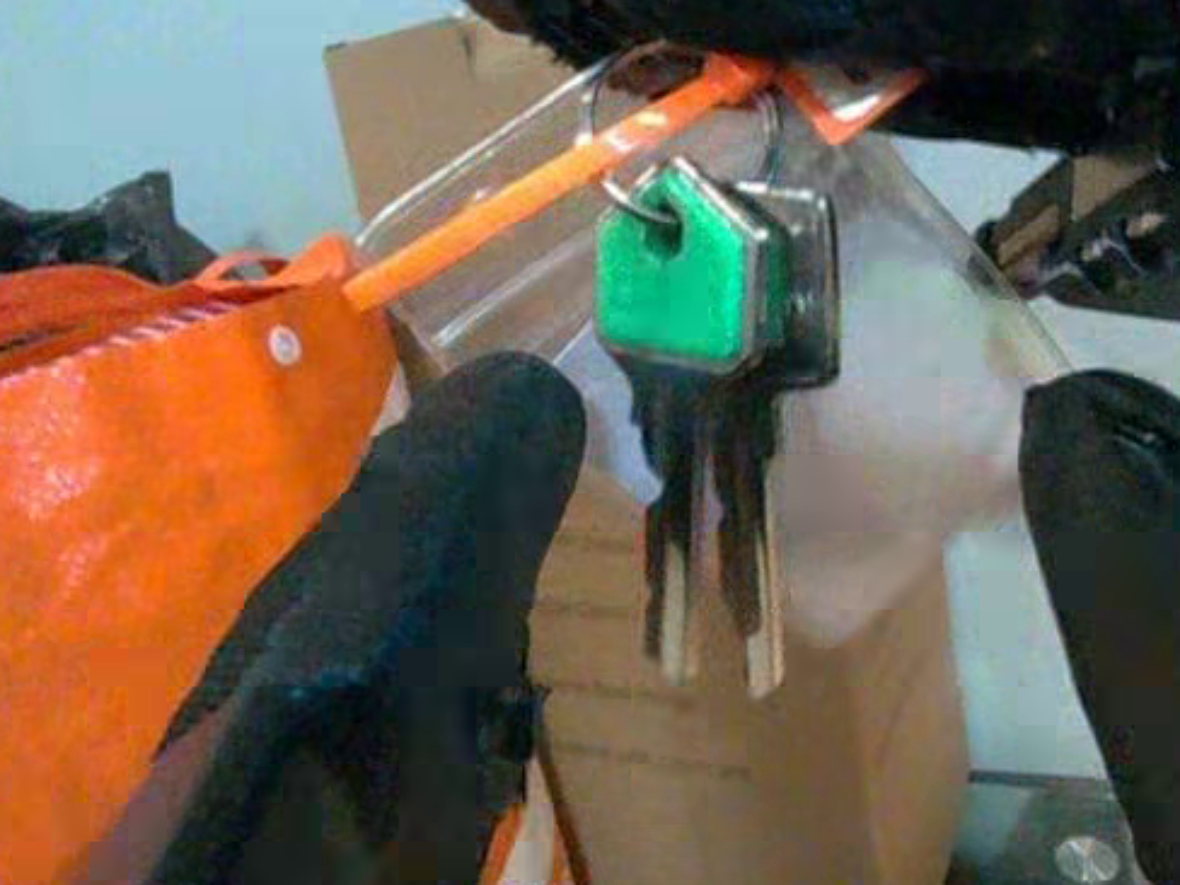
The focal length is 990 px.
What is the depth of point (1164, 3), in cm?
8.5
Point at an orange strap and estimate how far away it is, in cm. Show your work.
Position in the image: (733, 78)
Endpoints: (347, 296), (758, 61)
Size in pixels = sqrt((758 - 347)^2 + (296 - 61)^2) = 473 px
Real size: about 4.4 cm
Depth = focal length * real size / size in pixels = 990 * 4.4 / 473 = 9.2 cm
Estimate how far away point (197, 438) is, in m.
0.265
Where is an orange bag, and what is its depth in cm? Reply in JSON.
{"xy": [141, 441], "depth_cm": 25.4}
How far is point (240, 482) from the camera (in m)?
0.273
